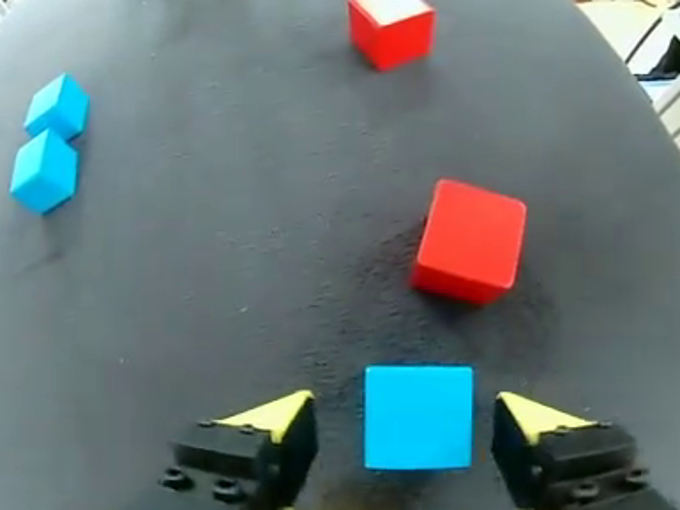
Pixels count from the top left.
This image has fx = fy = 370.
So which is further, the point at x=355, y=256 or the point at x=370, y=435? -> the point at x=355, y=256
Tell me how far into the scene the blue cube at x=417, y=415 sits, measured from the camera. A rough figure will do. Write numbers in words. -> ten centimetres
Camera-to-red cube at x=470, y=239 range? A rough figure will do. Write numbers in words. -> eleven centimetres
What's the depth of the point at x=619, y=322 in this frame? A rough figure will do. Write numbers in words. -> twelve centimetres
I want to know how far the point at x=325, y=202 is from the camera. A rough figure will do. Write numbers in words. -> fifteen centimetres
